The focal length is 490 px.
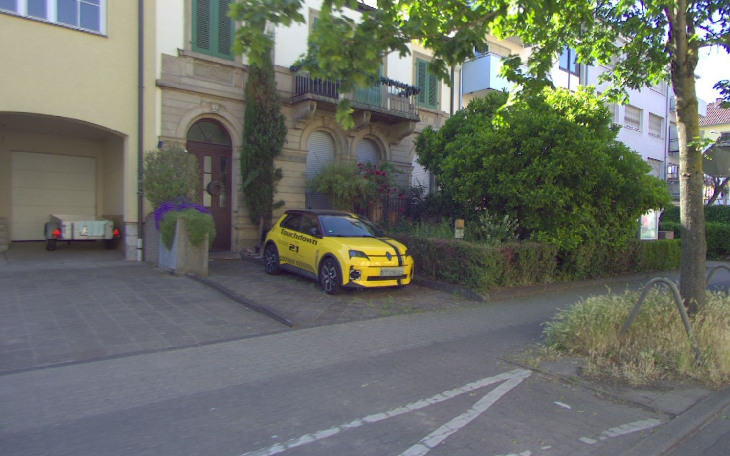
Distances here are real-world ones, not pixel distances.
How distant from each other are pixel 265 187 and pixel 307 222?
349 cm

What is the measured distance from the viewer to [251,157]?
1295 cm

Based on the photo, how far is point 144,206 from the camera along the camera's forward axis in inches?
477

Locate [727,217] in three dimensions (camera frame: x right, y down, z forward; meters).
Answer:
(17.36, -0.50, 22.35)

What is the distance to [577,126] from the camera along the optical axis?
10480 mm

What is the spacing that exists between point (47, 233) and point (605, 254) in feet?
46.8

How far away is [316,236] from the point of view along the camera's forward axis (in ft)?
31.5

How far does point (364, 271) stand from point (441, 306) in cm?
151

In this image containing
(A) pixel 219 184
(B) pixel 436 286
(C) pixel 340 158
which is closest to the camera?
(B) pixel 436 286

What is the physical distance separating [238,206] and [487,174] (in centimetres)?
694

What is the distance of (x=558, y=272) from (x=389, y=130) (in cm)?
734

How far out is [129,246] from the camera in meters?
12.0

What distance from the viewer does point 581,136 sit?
34.0 feet

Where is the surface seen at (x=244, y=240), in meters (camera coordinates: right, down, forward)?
(-3.34, 0.33, 13.75)

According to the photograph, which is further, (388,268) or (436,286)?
(436,286)

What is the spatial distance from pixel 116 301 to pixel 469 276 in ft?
19.9

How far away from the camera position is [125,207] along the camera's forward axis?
12058 millimetres

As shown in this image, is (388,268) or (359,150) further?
(359,150)

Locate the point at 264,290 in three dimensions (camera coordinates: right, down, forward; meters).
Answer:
(-1.85, 1.12, 9.10)

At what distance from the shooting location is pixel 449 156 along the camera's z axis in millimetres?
11185

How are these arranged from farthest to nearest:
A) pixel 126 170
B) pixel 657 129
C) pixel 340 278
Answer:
1. pixel 657 129
2. pixel 126 170
3. pixel 340 278

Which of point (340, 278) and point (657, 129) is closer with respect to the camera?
point (340, 278)

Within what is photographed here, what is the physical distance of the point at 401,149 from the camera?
16372 millimetres
